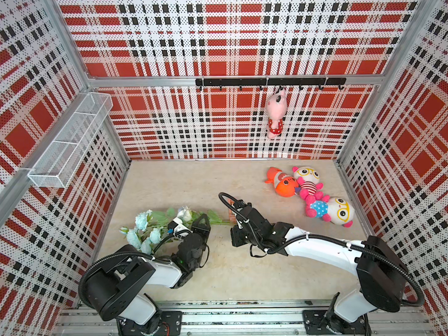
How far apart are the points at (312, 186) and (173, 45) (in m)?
0.818
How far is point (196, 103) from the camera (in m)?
1.022
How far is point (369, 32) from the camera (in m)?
0.800
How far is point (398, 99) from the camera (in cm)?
87.1
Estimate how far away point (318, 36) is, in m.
0.811
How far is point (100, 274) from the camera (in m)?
0.466
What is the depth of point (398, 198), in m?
0.873
